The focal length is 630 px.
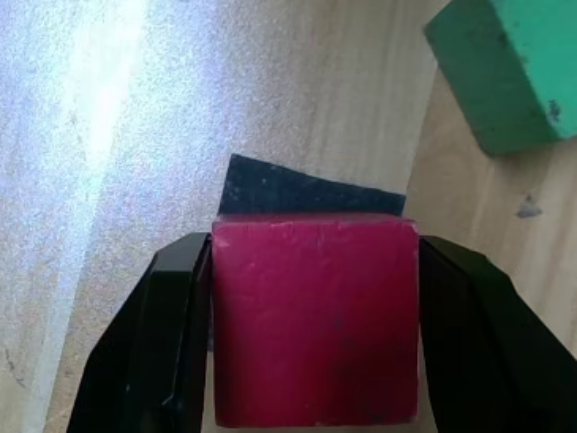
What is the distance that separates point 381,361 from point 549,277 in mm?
77

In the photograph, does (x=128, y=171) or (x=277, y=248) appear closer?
(x=277, y=248)

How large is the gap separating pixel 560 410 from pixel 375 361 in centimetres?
4.8

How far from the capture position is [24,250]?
6.57 inches

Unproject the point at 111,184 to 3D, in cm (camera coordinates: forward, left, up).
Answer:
(17.0, 4.9, 0.9)

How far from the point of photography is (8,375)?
165 mm

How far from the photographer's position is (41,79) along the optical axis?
6.61 inches

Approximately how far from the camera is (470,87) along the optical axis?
0.17 m

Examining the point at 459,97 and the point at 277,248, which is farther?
the point at 459,97

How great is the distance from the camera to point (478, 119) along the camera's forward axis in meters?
0.17

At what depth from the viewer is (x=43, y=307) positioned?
6.58 inches

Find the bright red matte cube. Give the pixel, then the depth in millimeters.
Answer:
(315,320), 125 millimeters

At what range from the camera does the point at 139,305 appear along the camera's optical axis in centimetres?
9.8

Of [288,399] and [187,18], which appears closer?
[288,399]

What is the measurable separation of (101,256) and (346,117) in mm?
78

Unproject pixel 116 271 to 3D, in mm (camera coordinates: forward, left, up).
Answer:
(170, 48, -15)

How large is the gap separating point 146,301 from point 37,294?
84mm

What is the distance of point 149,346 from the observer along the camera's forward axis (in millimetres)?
88
